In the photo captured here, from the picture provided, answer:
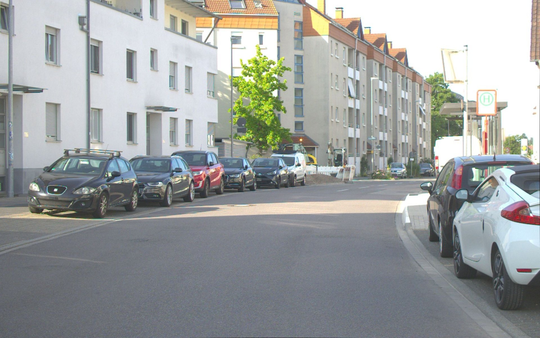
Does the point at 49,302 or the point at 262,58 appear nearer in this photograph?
the point at 49,302

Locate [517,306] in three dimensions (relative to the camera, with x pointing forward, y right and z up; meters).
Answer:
(9.04, 2.34, -1.31)

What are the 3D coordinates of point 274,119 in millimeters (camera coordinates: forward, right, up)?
(70976, 436, 3410)

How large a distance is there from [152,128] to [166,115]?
7.63 feet

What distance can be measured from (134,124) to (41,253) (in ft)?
90.6

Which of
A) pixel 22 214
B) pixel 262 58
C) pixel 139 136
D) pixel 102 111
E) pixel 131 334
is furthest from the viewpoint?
pixel 262 58

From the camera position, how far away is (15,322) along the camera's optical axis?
28.2ft

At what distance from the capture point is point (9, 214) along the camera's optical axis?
21618mm

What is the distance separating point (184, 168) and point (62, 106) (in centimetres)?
898

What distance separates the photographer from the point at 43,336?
316 inches

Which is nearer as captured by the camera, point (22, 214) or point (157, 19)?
point (22, 214)

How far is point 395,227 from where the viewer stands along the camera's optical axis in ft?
64.5

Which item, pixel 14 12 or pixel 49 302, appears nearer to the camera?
pixel 49 302

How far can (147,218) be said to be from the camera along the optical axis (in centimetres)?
2190

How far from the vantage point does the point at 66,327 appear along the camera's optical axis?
8319 mm

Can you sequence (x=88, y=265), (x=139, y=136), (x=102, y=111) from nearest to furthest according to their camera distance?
(x=88, y=265) → (x=102, y=111) → (x=139, y=136)

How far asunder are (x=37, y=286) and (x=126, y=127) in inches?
1201

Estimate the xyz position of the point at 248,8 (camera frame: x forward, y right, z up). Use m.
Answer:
(76.49, -1.60, 12.38)

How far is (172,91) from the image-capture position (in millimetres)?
46529

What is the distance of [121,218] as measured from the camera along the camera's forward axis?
2197 centimetres

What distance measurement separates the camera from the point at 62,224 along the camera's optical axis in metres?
19.8

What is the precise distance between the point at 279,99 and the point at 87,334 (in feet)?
212

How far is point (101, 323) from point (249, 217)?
13.2 meters
